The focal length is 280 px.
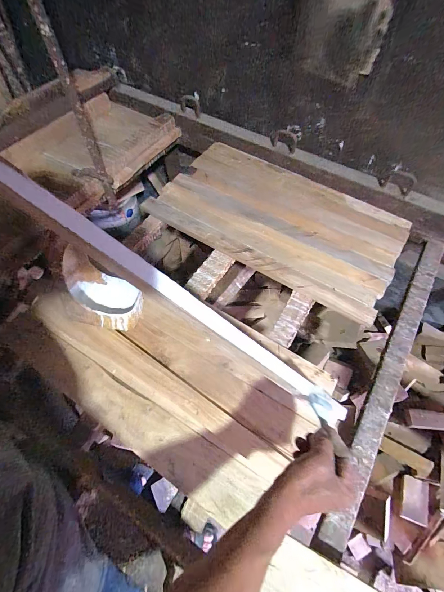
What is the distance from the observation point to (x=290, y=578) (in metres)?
0.426

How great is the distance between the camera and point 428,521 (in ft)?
2.859

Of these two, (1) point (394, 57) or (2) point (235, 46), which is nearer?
(1) point (394, 57)

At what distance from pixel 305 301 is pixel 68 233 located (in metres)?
0.558

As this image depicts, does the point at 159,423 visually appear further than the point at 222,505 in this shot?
Yes

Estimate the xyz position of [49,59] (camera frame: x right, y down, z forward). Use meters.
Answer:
(-0.393, -0.538, 0.648)

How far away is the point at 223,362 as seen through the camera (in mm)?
611

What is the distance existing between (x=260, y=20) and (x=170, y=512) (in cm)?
125.7

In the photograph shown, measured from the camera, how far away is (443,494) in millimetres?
913

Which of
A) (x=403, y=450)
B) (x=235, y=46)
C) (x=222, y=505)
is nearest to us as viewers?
(x=222, y=505)

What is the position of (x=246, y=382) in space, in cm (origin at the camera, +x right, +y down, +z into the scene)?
(5.4, 18.5, 58.6)

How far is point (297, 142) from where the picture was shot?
36.03 inches

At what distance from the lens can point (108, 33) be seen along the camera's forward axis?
3.388 ft

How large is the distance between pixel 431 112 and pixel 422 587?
57.21 inches

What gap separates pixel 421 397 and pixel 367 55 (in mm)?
1130

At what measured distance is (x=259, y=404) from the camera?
1.846 feet

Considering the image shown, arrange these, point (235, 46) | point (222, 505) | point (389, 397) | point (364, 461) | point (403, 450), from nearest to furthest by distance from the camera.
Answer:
point (222, 505), point (364, 461), point (389, 397), point (235, 46), point (403, 450)

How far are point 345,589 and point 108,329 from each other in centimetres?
62.1

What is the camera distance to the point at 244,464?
20.11 inches

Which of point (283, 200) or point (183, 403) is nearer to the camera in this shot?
point (183, 403)

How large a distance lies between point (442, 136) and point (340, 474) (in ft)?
2.903

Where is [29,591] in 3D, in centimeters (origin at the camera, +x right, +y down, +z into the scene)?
(-20.1, 30.9, 29.3)

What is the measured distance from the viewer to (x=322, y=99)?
82.9cm
